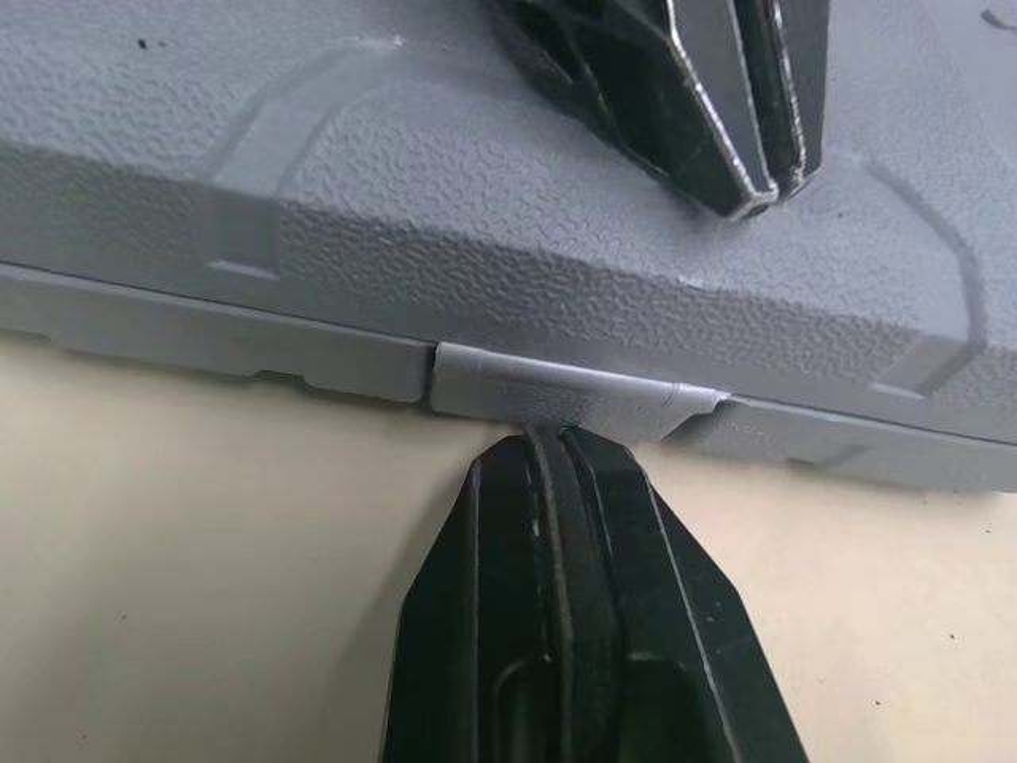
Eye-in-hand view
the latch actual length: 3.6 cm
